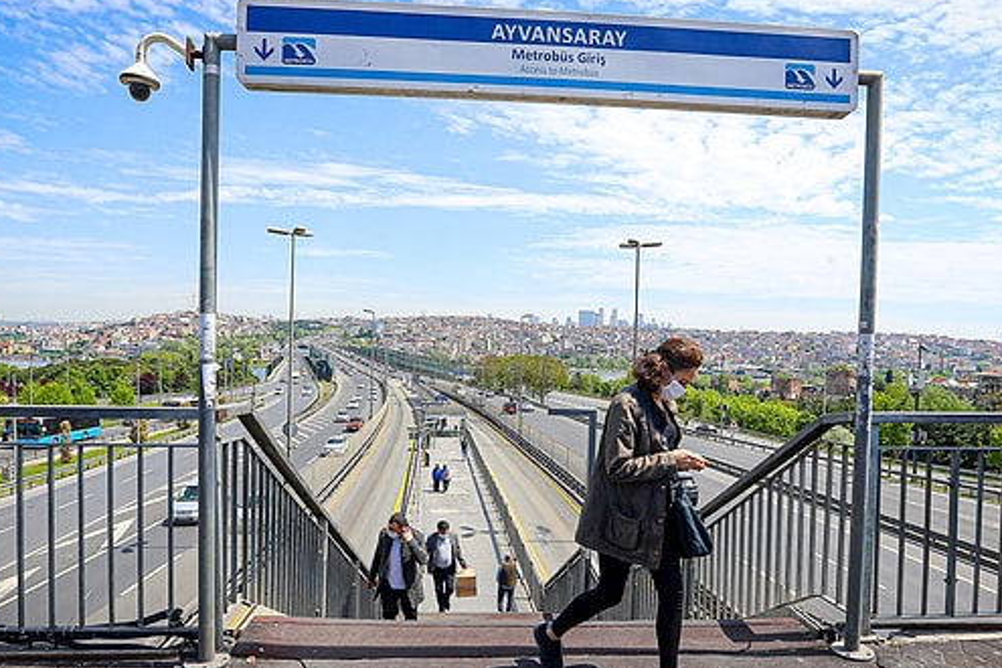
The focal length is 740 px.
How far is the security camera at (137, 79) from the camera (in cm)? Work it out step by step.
Opposite edges: (127, 67), (151, 97)
Real size ≈ 18.6 cm
Size in pixels = √((151 − 127)² + (97 − 67)²) = 38 px
Distance = focal length × real size ÷ size in pixels = 740 × 18.6 ÷ 38 = 362.2 cm
